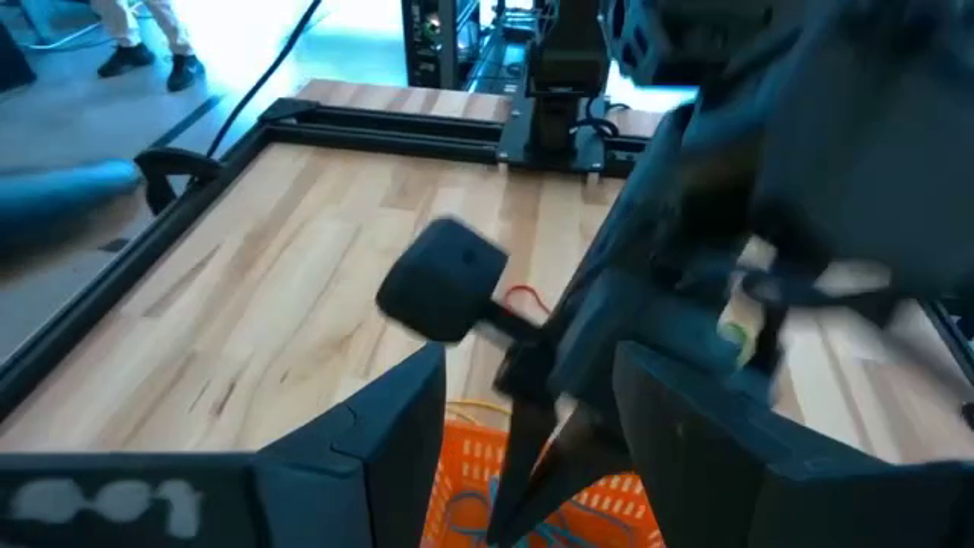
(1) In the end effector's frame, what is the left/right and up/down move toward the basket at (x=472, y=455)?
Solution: left by 2.2 centimetres; down by 15.5 centimetres
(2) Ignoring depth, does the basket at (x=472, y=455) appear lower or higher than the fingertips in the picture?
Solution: lower
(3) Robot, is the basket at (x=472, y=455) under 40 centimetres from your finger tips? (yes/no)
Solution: yes
